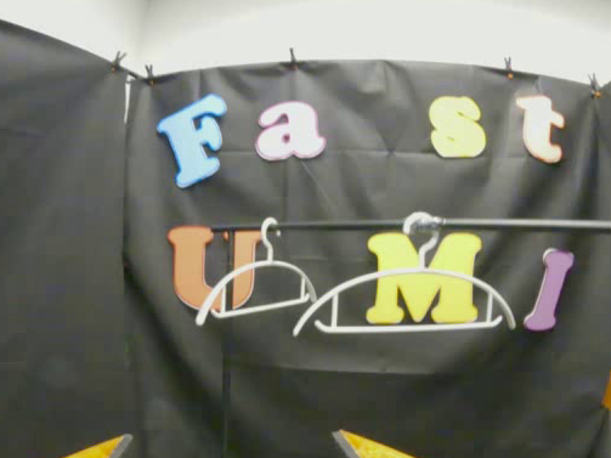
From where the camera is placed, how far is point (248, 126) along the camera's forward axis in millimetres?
1157

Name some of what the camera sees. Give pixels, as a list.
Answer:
- dark rail (445,224)

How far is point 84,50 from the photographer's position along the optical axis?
3.247 feet

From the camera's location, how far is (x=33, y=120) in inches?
32.23

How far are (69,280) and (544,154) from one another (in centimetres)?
146.3

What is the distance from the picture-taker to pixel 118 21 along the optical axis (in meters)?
1.54

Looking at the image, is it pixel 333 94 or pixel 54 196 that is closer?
pixel 54 196

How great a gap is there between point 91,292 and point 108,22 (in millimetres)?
1515

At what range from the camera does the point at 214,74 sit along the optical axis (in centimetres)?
118.4

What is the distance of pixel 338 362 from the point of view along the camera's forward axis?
1.04 meters

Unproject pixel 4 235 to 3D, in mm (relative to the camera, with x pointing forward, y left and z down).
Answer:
(727, 712, -6)

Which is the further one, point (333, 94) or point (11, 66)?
point (333, 94)

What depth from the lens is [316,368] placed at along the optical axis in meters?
1.04

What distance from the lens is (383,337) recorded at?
103.7 centimetres

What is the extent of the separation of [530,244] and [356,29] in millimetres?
1323

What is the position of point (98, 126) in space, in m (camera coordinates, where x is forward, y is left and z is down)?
(1.043, 0.617, -0.379)

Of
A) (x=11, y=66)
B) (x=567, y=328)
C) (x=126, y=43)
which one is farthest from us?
(x=126, y=43)

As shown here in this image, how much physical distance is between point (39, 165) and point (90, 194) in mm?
194
